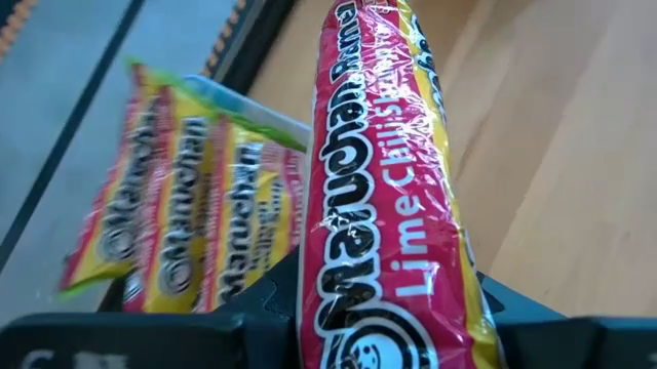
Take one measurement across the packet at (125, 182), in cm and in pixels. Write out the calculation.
Physical size ≈ 11.0 cm
Edge pixels: (93, 281), (155, 92)
Size in the image = √((155 − 93)² + (281 − 92)²) = 199 px
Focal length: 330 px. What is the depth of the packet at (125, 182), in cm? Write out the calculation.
Distance = focal length × physical size ÷ size in the image = 330 × 11.0 ÷ 199 = 18.2 cm
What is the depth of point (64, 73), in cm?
142.7
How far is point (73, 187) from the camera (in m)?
1.33
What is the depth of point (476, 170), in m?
0.25
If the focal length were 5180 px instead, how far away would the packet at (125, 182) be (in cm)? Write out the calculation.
Distance = focal length × physical size ÷ size in the image = 5180 × 11.0 ÷ 199 = 286.3 cm
